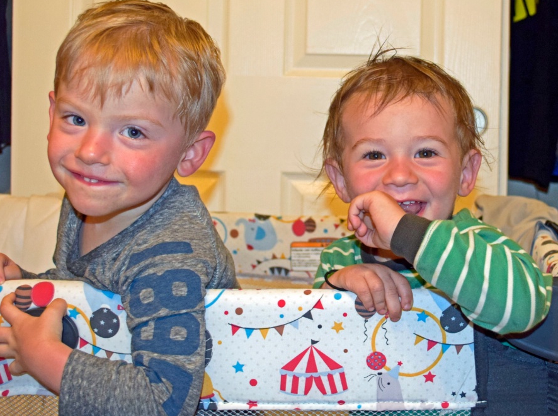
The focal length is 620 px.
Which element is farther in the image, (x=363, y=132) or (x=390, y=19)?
(x=390, y=19)

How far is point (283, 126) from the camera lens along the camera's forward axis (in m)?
1.45

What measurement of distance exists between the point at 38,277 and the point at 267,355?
0.47 meters

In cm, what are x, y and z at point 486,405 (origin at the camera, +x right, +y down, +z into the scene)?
(19, 18, 55)

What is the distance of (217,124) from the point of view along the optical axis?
144 centimetres

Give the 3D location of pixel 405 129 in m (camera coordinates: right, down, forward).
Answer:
(0.15, -0.09, 0.74)

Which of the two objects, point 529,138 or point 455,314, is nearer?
point 455,314

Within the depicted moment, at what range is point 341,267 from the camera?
902 millimetres

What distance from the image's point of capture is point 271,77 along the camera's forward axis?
1446 mm

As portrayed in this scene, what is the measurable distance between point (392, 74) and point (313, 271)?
21.6 inches

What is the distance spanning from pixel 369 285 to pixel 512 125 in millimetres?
1349

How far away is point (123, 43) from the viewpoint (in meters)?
0.67

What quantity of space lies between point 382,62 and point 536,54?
39.3 inches

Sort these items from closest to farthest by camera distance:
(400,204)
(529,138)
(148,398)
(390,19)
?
1. (148,398)
2. (400,204)
3. (390,19)
4. (529,138)

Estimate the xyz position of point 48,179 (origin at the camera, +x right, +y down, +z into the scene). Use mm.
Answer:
(-539, -67, 1443)

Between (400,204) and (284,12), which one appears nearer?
(400,204)

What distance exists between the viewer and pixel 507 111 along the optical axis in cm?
144

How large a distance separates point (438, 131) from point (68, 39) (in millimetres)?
443

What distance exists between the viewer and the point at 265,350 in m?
0.54

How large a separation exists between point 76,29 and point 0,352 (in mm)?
368

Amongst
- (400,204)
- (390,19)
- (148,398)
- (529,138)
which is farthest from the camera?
(529,138)

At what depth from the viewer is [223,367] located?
0.55 m

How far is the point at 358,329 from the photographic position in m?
0.53
